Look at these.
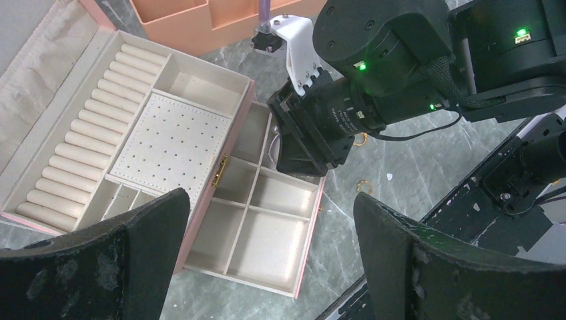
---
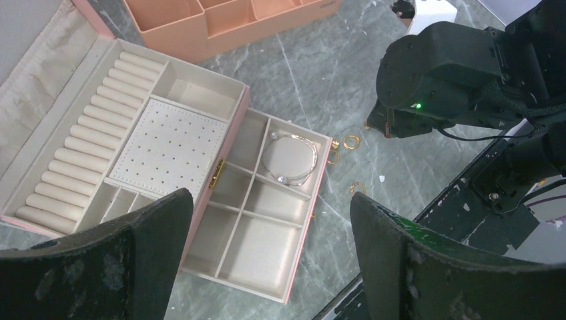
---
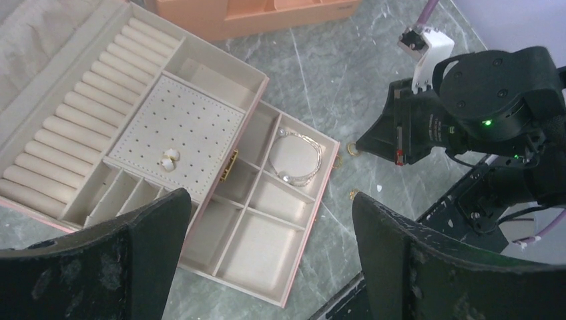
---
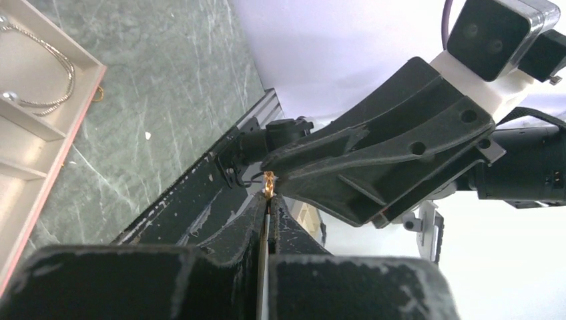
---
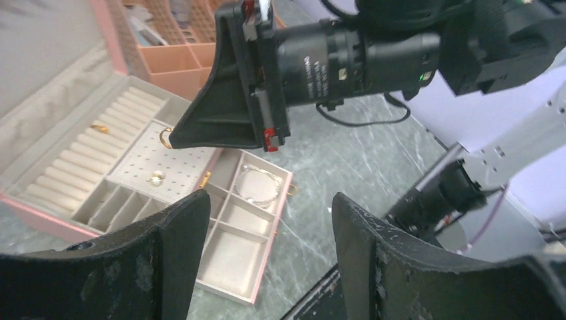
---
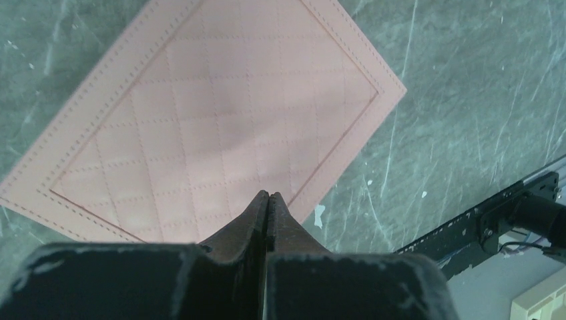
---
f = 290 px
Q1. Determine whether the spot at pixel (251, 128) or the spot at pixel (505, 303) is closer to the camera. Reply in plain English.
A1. Looking at the spot at pixel (251, 128) and the spot at pixel (505, 303), what sits nearer the lens is the spot at pixel (251, 128).

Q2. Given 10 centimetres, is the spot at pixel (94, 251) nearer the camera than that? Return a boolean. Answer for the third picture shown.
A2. true

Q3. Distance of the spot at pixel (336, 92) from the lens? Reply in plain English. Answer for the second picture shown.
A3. The spot at pixel (336, 92) sits 45.6 centimetres from the camera.

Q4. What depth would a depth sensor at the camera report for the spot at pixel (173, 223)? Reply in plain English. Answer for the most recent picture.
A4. Relative to the camera, the spot at pixel (173, 223) sits at a depth of 19.9 centimetres.

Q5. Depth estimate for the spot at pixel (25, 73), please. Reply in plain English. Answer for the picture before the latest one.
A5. The z-distance from the camera to the spot at pixel (25, 73) is 29.8 centimetres.

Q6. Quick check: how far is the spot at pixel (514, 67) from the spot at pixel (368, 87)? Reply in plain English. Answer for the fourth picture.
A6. Taking depth into account, the spot at pixel (514, 67) and the spot at pixel (368, 87) are 59.7 centimetres apart.

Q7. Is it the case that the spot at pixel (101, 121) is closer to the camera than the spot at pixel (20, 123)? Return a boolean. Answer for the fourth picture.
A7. false

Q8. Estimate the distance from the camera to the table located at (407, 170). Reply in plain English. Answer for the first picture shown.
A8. The table located at (407, 170) is at a depth of 41.6 centimetres.

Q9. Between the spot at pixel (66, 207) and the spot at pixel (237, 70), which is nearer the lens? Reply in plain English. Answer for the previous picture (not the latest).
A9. Of the two, the spot at pixel (237, 70) and the spot at pixel (66, 207), the one nearest the camera is the spot at pixel (237, 70).

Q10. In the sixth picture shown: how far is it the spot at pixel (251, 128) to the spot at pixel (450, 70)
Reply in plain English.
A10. The 3D distance between the spot at pixel (251, 128) and the spot at pixel (450, 70) comes to 32.1 centimetres.

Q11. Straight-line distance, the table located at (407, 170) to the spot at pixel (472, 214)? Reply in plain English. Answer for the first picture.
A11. The vector from the table located at (407, 170) to the spot at pixel (472, 214) has a length of 11.0 centimetres.

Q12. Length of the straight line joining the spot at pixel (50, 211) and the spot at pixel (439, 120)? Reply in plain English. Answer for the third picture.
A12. In the real scene, the spot at pixel (50, 211) and the spot at pixel (439, 120) are separated by 37.9 centimetres, point to point.

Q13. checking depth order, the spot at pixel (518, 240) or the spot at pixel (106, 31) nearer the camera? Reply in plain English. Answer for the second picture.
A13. In the depth comparison of the spot at pixel (518, 240) and the spot at pixel (106, 31), the closer one is the spot at pixel (106, 31).

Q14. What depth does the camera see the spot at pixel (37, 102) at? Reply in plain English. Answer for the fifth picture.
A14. Along the camera's viewing axis, the spot at pixel (37, 102) is 31.6 centimetres out.

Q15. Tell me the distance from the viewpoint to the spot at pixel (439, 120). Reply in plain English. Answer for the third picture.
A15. The distance from the camera to the spot at pixel (439, 120) comes out to 30.5 centimetres.

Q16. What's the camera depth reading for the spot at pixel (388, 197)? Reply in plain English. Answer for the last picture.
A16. In camera coordinates, the spot at pixel (388, 197) has a depth of 40.5 centimetres.

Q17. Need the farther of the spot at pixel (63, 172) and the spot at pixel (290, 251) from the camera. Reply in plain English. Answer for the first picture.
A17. As for the spot at pixel (63, 172) and the spot at pixel (290, 251), the farther away is the spot at pixel (290, 251).

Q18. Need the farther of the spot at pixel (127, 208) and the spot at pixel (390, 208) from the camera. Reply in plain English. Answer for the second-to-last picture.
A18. Between the spot at pixel (127, 208) and the spot at pixel (390, 208), the greater distance from the camera belongs to the spot at pixel (390, 208).

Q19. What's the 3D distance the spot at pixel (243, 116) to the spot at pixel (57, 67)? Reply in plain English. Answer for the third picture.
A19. The 3D distance between the spot at pixel (243, 116) and the spot at pixel (57, 67) comes to 17.9 centimetres.

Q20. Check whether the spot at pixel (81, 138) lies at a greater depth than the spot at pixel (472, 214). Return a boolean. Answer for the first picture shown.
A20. false

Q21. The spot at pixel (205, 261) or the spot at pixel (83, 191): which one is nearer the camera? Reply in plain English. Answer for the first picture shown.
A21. Of the spot at pixel (205, 261) and the spot at pixel (83, 191), the camera is closer to the spot at pixel (83, 191).

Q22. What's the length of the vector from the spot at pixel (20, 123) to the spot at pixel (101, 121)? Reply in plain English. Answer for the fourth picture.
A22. The real-world distance between the spot at pixel (20, 123) and the spot at pixel (101, 121) is approximately 8.1 centimetres.

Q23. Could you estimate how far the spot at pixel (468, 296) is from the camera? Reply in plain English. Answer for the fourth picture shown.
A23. The range from the camera to the spot at pixel (468, 296) is 124.6 centimetres.

